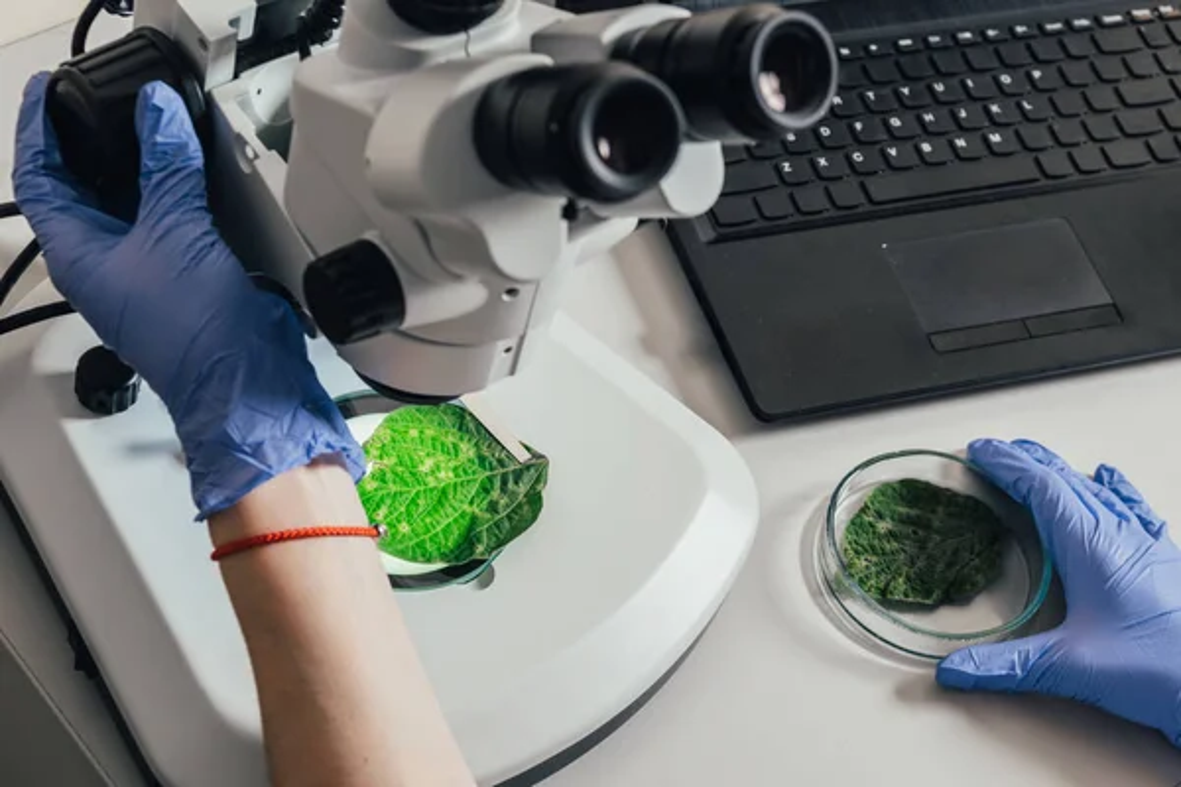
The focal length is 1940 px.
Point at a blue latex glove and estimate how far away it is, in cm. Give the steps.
Location: (180, 307)
Edge pixels: (34, 79), (290, 469)
Size in the image = √((290 − 34)² + (469 − 79)²) = 467 px
True size ≈ 17.4 cm
Distance from the camera = focal length × true size ÷ size in the image = 1940 × 17.4 ÷ 467 = 72.3 cm
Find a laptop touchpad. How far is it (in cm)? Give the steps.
Location: (998, 276)
Edge pixels: (898, 278), (1097, 274)
Size in the image = √((1097 − 898)² + (278 − 274)²) = 199 px
True size ≈ 9.8 cm
Distance from the camera = focal length × true size ÷ size in the image = 1940 × 9.8 ÷ 199 = 95.5 cm
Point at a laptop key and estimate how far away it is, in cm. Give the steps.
Location: (951, 180)
Edge pixels: (867, 191), (1036, 168)
Size in the image = √((1036 − 867)² + (191 − 168)²) = 171 px
True size ≈ 8.7 cm
Distance from the camera = focal length × true size ÷ size in the image = 1940 × 8.7 ÷ 171 = 98.7 cm
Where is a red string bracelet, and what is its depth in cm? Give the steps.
Location: (294, 538)
Edge pixels: (209, 555), (380, 528)
Size in the image = √((380 − 209)² + (555 − 528)²) = 173 px
True size ≈ 6.4 cm
Distance from the camera = focal length × true size ÷ size in the image = 1940 × 6.4 ÷ 173 = 71.8 cm
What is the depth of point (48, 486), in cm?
77.2
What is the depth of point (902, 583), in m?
0.850
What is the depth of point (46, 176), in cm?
75.3
